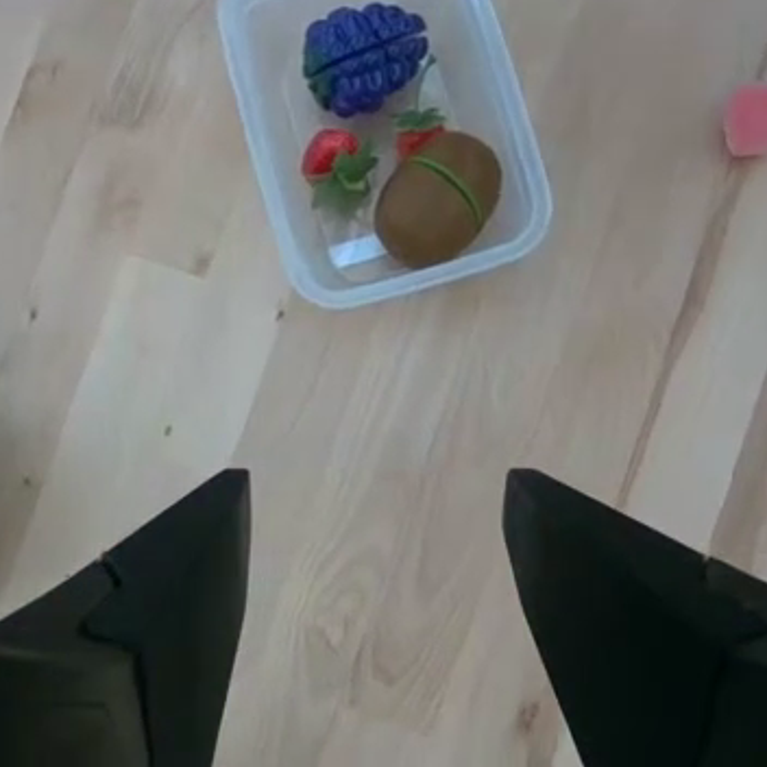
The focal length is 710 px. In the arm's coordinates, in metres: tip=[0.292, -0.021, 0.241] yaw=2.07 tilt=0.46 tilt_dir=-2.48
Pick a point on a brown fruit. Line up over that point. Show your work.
Brown fruit: at (439, 195)
Where the gripper would land: (383, 473)
Error right in the picture ≈ 0.027 m
Error up in the picture ≈ 0.125 m
Picture right, in the arm's axes = (cos(yaw), sin(yaw)) = (cos(2.07), sin(2.07)) = (-0.479, 0.878)
Picture up, in the arm's axes = (-sin(yaw), cos(yaw)) = (-0.878, -0.479)
Move = error right · picture right + error up · picture up = 0.027 · (-0.479, 0.878) + 0.125 · (-0.878, -0.479) = (-0.123, -0.036) m
New position = tip + move = (0.292, -0.021) + (-0.123, -0.036) = (0.169, -0.057) m
Length of the move = √((-0.123)² + (-0.036)²) = 0.128 m
Already lined up (within 0.02 m)? 0.128 ≥ 0.02, so no
